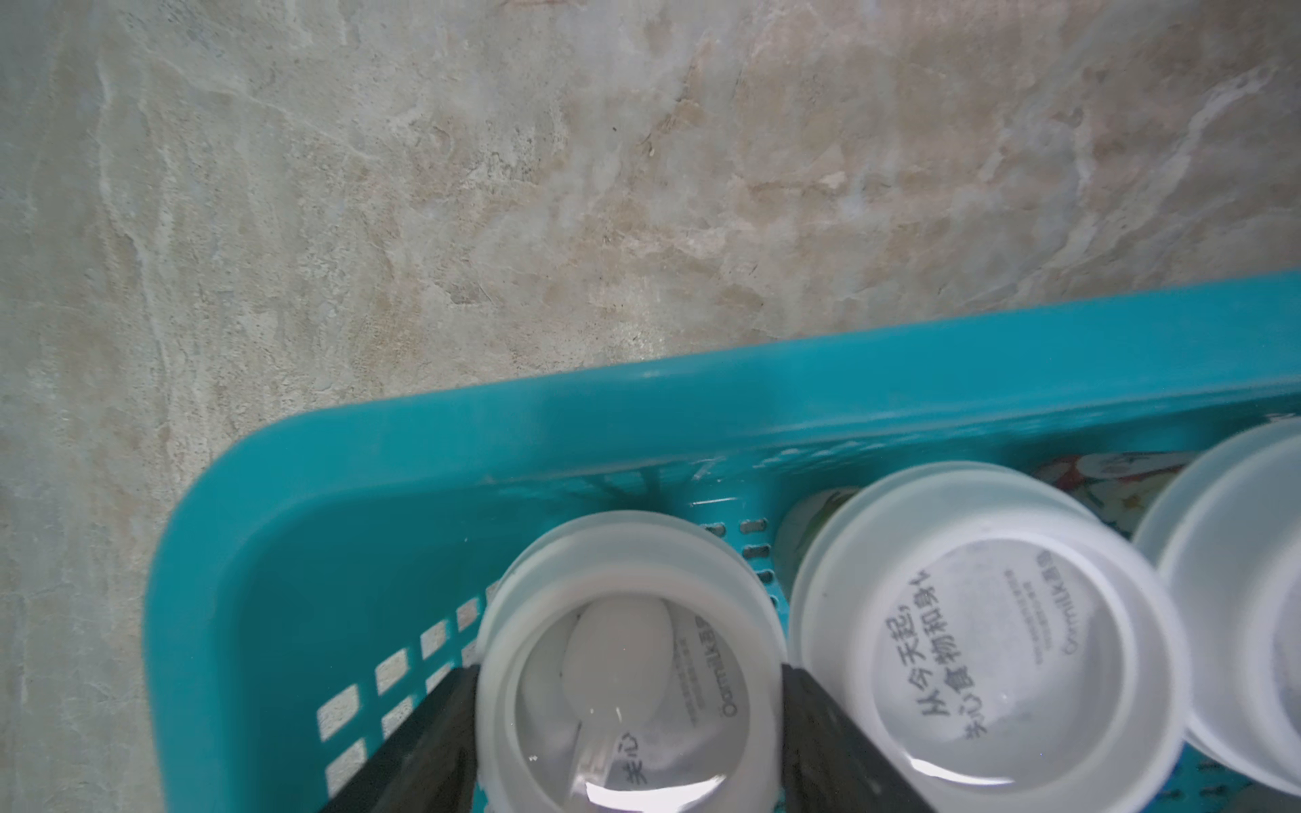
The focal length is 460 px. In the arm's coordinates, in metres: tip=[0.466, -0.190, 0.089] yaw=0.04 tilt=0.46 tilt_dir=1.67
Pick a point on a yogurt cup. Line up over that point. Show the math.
Yogurt cup: pixel (986, 631)
Going straight down, the gripper lands at: (634, 682)
Gap right in the image ≈ 0.073 m
Gap up in the image ≈ 0.010 m
Image right, in the arm's axes = (cos(yaw), sin(yaw)) = (cos(0.04), sin(0.04)) = (0.999, 0.040)
Image up, in the arm's axes = (-sin(yaw), cos(yaw)) = (-0.040, 0.999)
Move = gap right × image right + gap up × image up = 0.073 × (0.999, 0.040) + 0.010 × (-0.040, 0.999) = (0.073, 0.013) m
Goal = tip + move = (0.466, -0.190) + (0.073, 0.013) = (0.539, -0.177) m
Distance to move = √(0.073² + 0.013²) = 0.074 m
Lined up already (within 0.02 m)? 0.074 ≥ 0.02, so no
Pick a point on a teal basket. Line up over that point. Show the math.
Teal basket: pixel (341, 543)
Going straight down, the gripper lands at: (634, 682)
Gap right in the image ≈ -0.052 m
Gap up in the image ≈ 0.031 m
Image right, in the arm's axes = (cos(yaw), sin(yaw)) = (cos(0.04), sin(0.04)) = (0.999, 0.040)
Image up, in the arm's axes = (-sin(yaw), cos(yaw)) = (-0.040, 0.999)
Move = gap right × image right + gap up × image up = -0.052 × (0.999, 0.040) + 0.031 × (-0.040, 0.999) = (-0.053, 0.029) m
Goal = tip + move = (0.466, -0.190) + (-0.053, 0.029) = (0.413, -0.161) m
Distance to move = √((-0.053)² + 0.029²) = 0.060 m
Lined up already (within 0.02 m)? 0.060 ≥ 0.02, so no
